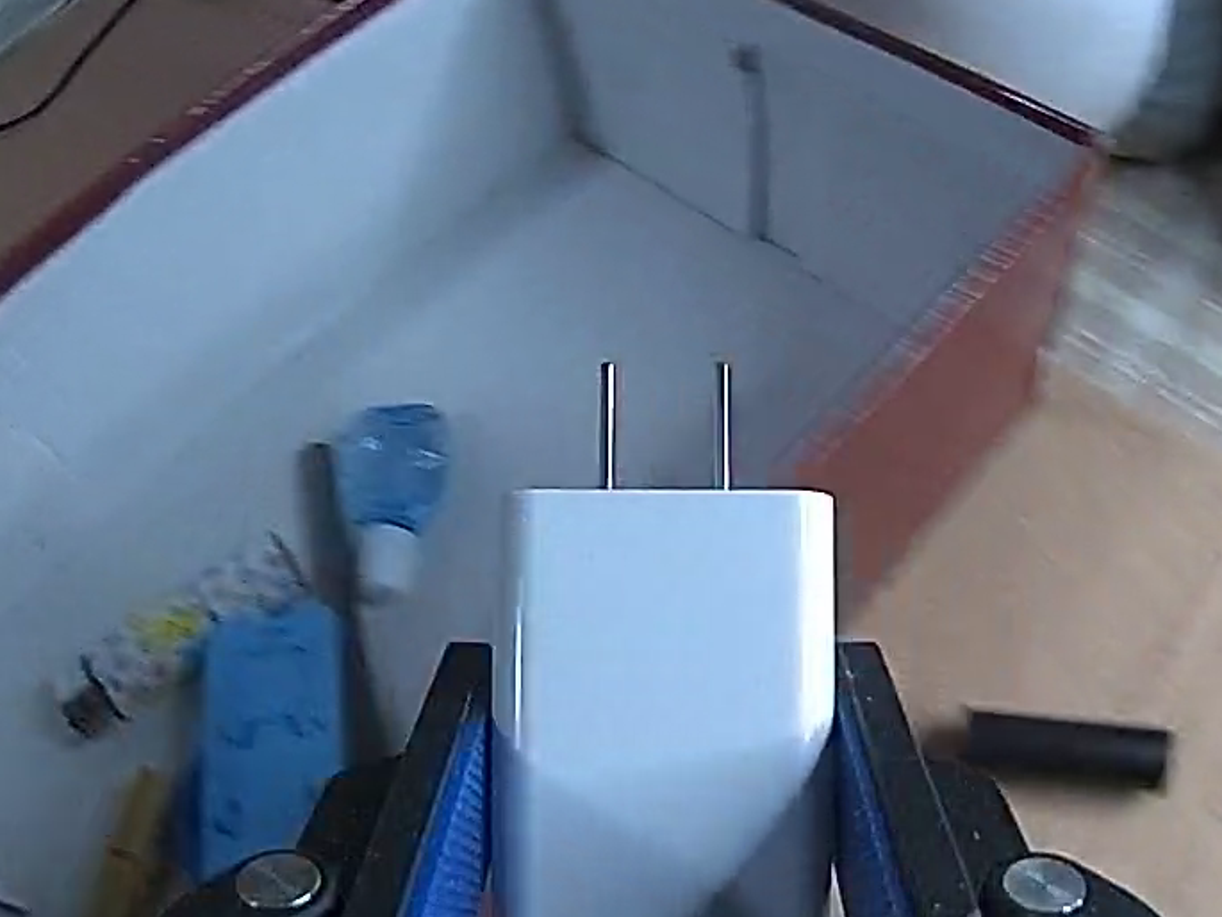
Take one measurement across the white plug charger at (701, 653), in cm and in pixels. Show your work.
Real size ≈ 3.3 cm
Edge pixels: (498, 653), (833, 653)
Size in the image = 833 − 498 = 335 px
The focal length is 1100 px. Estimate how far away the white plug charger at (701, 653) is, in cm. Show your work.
Distance from the camera = focal length × real size / size in the image = 1100 × 3.3 / 335 = 10.8 cm
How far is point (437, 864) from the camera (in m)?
0.083
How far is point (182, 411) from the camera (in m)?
0.319
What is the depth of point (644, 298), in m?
0.342
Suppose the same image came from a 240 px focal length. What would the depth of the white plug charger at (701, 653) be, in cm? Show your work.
Distance from the camera = focal length × real size / size in the image = 240 × 3.3 / 335 = 2.4 cm
